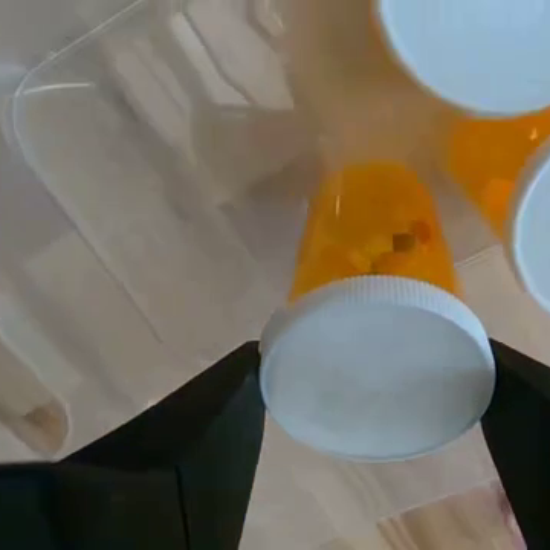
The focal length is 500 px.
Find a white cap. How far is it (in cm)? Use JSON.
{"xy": [378, 365], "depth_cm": 8.6}
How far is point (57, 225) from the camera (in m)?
0.17
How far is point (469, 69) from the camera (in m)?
0.08
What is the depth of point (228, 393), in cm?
7.8
